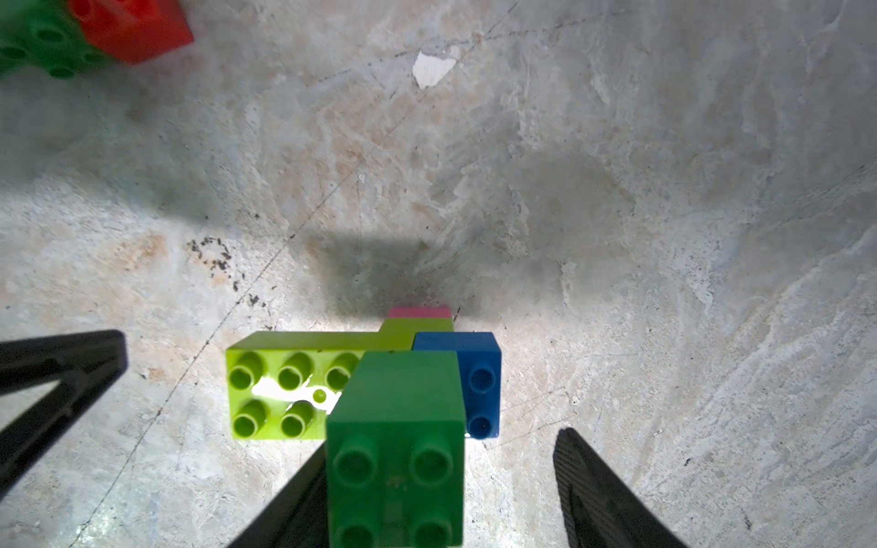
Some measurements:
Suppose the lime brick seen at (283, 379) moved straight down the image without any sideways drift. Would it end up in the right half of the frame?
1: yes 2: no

2: no

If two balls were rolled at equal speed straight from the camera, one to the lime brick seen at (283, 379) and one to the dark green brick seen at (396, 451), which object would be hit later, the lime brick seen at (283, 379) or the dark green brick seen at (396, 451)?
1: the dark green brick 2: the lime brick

2: the lime brick

